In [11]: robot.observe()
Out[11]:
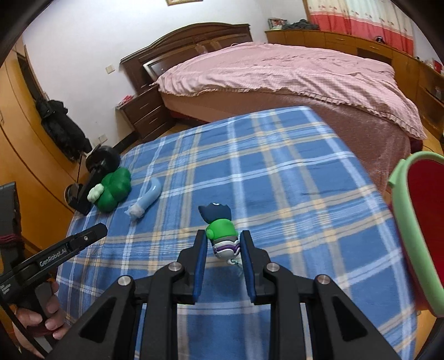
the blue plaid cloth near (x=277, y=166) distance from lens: 21 cm
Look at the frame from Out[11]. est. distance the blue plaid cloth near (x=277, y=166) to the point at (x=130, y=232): 22 cm
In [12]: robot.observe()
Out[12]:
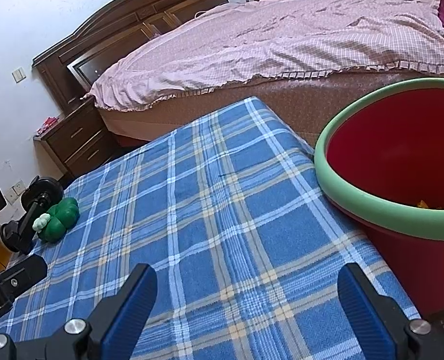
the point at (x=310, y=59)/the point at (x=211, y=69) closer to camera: The point at (x=310, y=59)
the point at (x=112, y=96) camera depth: 165 cm
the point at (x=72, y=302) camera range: 31 cm
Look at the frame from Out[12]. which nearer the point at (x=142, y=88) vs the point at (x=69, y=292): The point at (x=69, y=292)
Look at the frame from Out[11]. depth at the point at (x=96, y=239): 16 cm
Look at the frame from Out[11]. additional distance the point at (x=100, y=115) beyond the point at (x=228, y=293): 122 cm
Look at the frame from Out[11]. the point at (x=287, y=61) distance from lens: 84 cm
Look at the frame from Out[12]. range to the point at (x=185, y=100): 119 cm
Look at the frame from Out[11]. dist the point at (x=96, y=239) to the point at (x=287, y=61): 129 cm
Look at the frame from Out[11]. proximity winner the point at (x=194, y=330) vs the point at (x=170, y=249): The point at (x=194, y=330)
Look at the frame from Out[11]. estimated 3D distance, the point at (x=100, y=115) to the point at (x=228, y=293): 202 cm
